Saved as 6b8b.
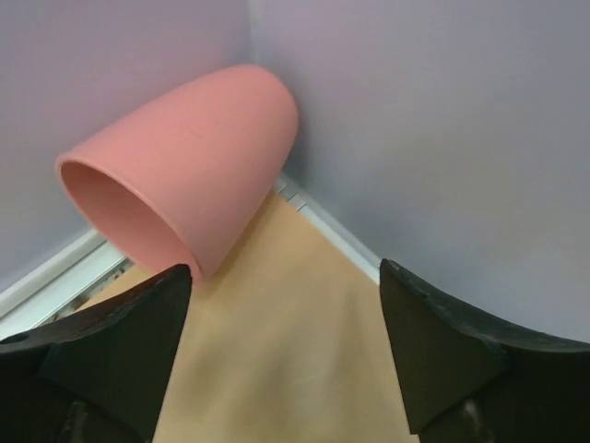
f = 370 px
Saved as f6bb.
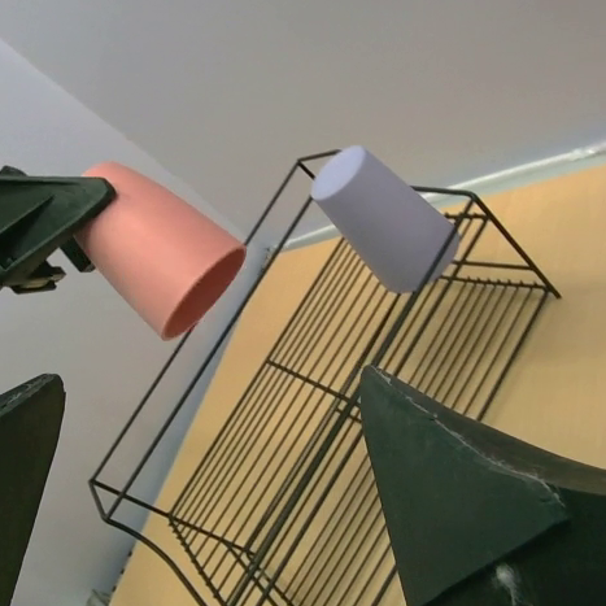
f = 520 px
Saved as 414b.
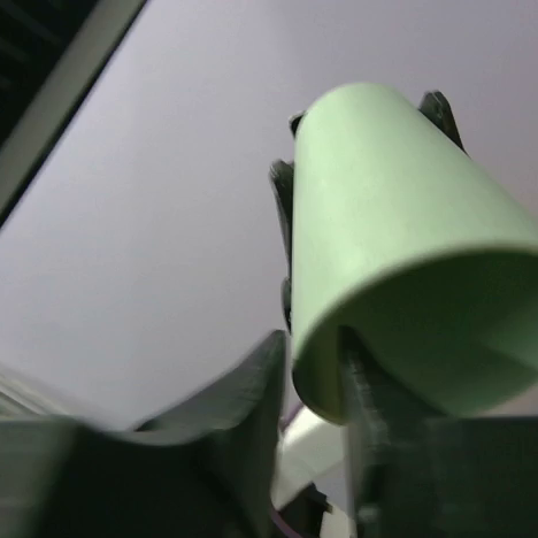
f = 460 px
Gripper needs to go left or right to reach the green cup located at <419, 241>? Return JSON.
{"estimate": "right"}
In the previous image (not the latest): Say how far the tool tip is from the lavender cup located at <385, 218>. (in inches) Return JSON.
{"estimate_in": 13.2}
